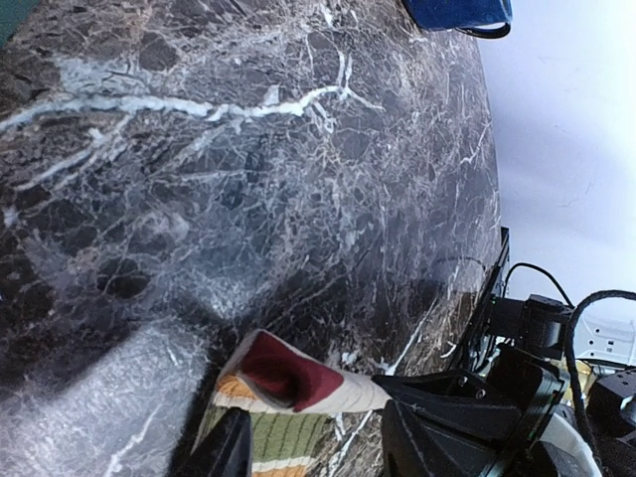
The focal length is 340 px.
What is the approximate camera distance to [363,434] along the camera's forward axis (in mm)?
247

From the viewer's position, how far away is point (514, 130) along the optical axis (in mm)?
510

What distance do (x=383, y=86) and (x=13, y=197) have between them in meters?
0.226

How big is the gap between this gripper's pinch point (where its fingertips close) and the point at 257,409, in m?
0.071

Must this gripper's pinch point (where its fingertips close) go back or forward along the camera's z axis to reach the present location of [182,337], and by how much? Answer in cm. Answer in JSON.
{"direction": "forward", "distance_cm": 3.6}

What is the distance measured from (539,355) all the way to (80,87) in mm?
560

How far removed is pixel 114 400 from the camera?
10.6cm

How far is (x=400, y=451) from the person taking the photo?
0.242ft

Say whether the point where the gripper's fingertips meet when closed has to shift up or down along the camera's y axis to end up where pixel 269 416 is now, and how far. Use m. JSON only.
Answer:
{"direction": "down", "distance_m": 0.036}

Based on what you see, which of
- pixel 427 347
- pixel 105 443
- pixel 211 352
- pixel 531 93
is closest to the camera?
pixel 105 443

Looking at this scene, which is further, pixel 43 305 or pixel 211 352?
pixel 211 352

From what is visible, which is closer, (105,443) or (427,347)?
(105,443)

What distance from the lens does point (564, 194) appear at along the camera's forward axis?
1.656 ft

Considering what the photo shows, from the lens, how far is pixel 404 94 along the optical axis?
0.813ft

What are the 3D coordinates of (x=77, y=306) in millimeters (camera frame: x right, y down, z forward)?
(-79, 23, 96)

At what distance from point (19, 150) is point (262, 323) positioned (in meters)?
0.127

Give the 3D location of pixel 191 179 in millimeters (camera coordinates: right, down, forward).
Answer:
(-46, -24, 126)

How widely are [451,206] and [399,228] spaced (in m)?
0.121

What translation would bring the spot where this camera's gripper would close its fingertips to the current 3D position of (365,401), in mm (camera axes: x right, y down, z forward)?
(23, 20, 51)

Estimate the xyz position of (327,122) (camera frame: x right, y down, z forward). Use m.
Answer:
(0.010, -0.065, 0.182)

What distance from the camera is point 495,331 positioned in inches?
18.34

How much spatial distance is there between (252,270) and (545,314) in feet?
1.475

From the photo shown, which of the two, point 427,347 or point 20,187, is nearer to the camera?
point 20,187

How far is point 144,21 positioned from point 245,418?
0.142m

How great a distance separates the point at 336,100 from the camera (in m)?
0.186

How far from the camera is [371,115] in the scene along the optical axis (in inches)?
8.42

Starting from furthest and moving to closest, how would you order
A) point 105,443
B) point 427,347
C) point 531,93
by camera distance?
point 531,93, point 427,347, point 105,443
